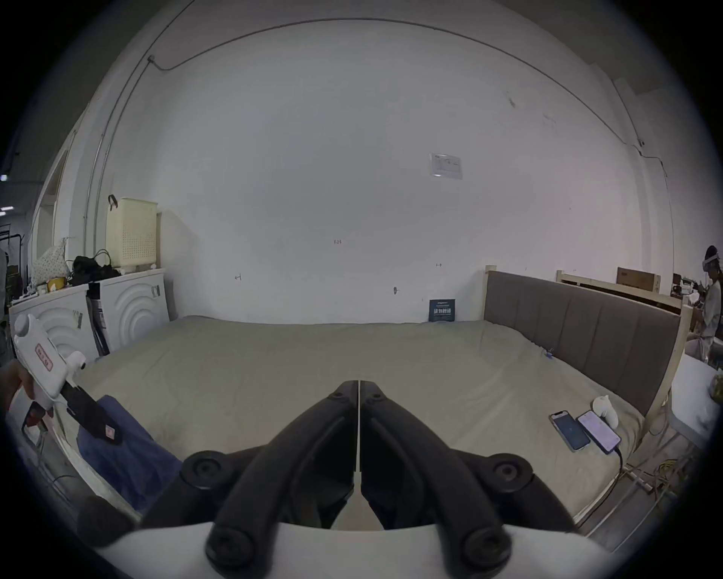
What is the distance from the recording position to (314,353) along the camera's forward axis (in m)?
0.804

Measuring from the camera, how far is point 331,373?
0.663 metres

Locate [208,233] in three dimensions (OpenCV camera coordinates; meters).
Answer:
(-1.006, -0.373, 1.148)

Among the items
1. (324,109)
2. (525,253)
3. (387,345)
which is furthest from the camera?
(525,253)

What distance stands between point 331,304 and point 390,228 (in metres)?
0.551

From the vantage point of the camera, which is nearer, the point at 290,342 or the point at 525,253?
the point at 290,342

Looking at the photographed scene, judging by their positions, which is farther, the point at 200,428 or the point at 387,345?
the point at 387,345

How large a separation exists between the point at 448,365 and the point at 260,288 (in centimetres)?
109.8

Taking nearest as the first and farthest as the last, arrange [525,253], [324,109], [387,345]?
[387,345] → [324,109] → [525,253]

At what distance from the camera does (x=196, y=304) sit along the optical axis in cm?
121.6

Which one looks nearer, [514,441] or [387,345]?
[514,441]

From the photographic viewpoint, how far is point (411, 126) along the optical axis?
42.65 inches

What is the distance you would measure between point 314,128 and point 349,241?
2.530 feet

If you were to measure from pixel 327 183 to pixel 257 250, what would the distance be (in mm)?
578

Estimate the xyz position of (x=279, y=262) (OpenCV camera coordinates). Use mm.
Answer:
(-481, -165, 1197)

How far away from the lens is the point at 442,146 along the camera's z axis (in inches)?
43.80

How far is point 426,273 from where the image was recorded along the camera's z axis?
1238 mm

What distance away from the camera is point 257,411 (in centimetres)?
44.8

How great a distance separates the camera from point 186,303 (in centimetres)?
121.3

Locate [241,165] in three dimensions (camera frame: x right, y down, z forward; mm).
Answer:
(-772, -802, 1086)

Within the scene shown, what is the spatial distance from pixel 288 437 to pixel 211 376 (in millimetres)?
729

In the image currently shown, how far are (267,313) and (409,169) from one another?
4.031ft

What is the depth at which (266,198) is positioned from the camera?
113.4 centimetres
